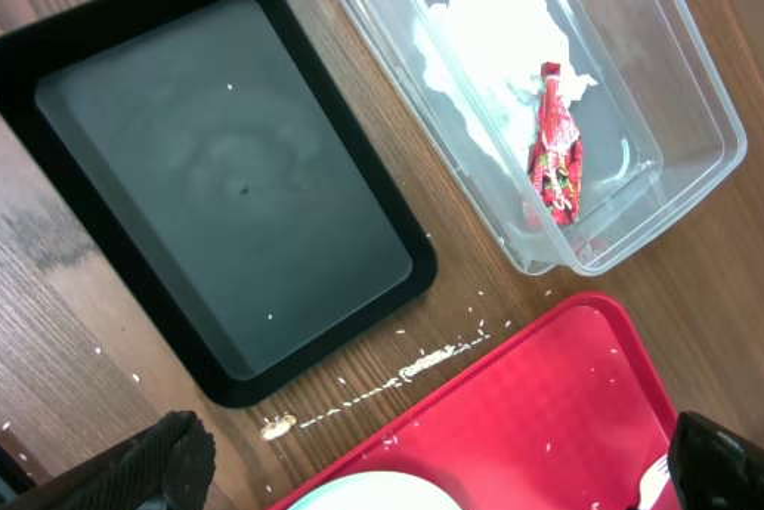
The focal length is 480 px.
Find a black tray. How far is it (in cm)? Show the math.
Location: (182, 123)
Edges: (96, 240), (333, 84)
Apparent span = √((333 - 96)² + (240 - 84)²) = 284 px
Physical span ≈ 20.2 cm
Distance = focal length × physical span / apparent span = 480 × 20.2 / 284 = 34.1 cm
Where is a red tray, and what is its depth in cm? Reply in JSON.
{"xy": [537, 436], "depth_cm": 43.0}
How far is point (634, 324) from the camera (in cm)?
46.4
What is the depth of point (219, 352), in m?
0.35
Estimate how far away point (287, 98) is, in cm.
36.6
